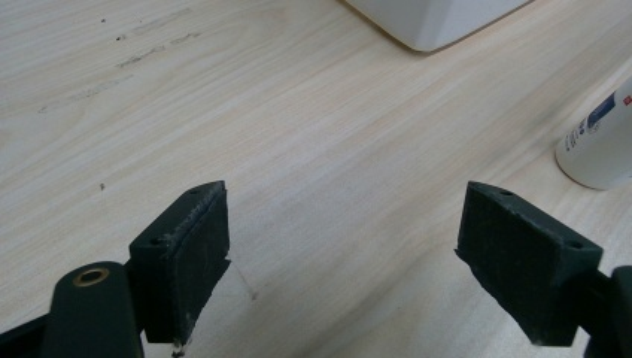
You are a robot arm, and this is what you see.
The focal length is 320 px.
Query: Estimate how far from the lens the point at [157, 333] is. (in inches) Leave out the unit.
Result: 2.7
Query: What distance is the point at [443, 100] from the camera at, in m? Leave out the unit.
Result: 0.173
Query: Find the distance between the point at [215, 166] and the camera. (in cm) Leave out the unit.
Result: 15.0
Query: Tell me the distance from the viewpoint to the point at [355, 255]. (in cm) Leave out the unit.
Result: 13.0
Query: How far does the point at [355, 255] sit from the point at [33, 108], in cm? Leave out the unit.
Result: 18.0
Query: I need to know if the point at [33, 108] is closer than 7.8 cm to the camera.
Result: no
